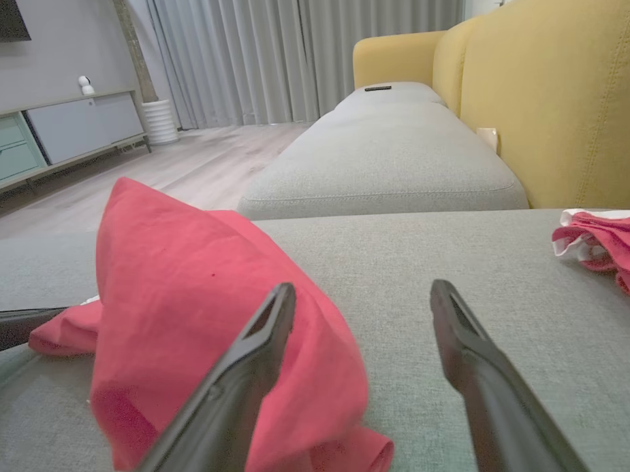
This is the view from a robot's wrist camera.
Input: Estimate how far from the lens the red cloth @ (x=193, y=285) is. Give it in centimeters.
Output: 13.1 cm.
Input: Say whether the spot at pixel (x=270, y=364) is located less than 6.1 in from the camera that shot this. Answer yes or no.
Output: Yes.
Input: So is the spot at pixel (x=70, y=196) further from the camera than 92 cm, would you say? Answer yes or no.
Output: Yes.
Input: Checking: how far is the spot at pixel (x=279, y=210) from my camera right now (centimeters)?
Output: 63.0 cm.
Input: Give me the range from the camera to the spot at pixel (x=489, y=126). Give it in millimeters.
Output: 921 mm.
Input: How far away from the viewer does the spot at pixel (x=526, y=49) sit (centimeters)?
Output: 66.0 cm.
